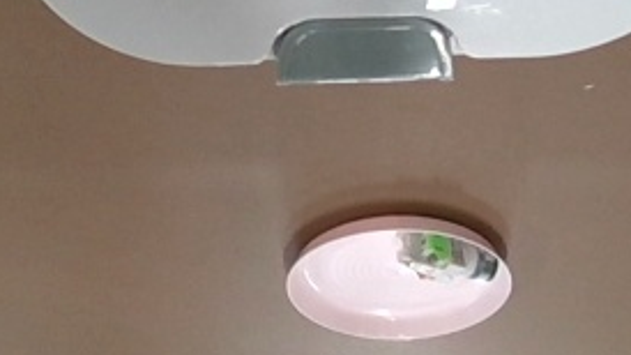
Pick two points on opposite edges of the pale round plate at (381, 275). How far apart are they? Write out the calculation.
True span: about 17.9 cm
Edges: (289, 278), (510, 278)
Apparent span = 510 - 289 = 221 px
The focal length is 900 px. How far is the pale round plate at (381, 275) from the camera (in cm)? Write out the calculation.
Depth = focal length * true span / apparent span = 900 * 17.9 / 221 = 72.9 cm
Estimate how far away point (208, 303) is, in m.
0.805
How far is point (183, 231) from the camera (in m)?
0.707
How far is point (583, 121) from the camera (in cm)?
58.5
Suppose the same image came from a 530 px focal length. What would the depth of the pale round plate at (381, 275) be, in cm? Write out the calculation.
Depth = focal length * true span / apparent span = 530 * 17.9 / 221 = 42.9 cm
